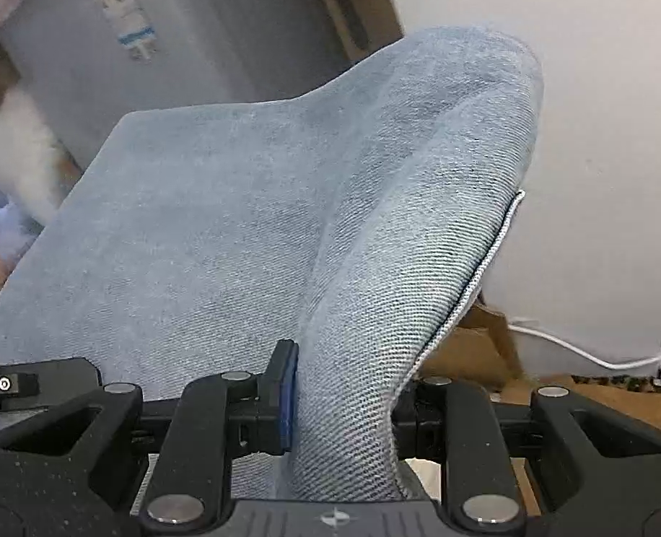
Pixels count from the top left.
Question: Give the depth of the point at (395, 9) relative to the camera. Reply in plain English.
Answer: About 404 mm from the camera.

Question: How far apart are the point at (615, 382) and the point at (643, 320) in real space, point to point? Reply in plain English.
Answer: approx 105 mm

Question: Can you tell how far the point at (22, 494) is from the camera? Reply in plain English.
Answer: Its depth is about 57 mm.

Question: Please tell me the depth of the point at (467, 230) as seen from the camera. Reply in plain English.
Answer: Approximately 114 mm.

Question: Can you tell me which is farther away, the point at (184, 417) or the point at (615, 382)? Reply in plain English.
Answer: Probably the point at (615, 382).

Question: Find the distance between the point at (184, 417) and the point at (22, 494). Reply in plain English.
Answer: They're about 32 mm apart.

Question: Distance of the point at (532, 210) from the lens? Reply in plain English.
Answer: The point at (532, 210) sits about 518 mm away.

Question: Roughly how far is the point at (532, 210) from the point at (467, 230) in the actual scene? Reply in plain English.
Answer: roughly 444 mm

